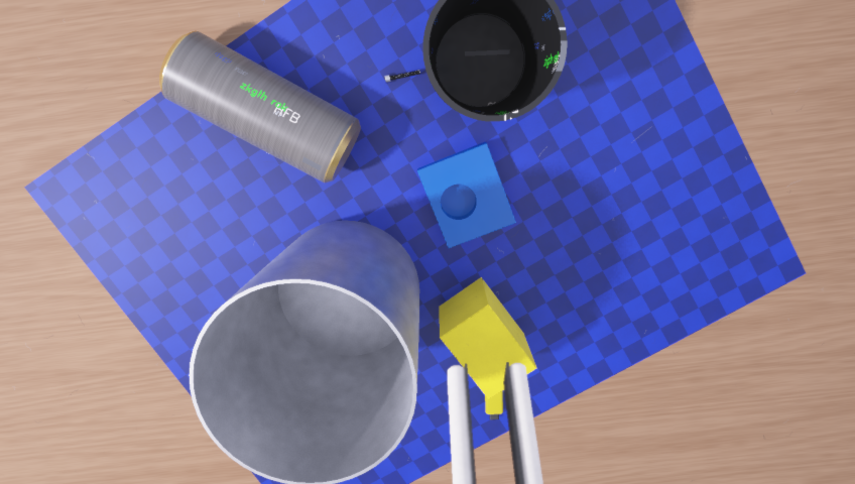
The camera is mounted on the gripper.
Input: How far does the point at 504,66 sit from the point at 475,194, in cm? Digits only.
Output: 9.8
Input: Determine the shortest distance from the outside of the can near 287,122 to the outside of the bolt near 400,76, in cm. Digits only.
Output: 3.6
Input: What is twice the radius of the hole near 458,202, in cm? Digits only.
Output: 2.8
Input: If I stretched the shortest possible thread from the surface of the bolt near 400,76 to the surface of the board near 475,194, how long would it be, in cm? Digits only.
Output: 6.5
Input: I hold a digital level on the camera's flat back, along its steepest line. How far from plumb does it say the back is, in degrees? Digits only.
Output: 76
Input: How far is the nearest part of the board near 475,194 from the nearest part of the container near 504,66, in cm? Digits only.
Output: 2.2
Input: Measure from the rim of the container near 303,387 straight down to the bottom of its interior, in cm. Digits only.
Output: 16.0
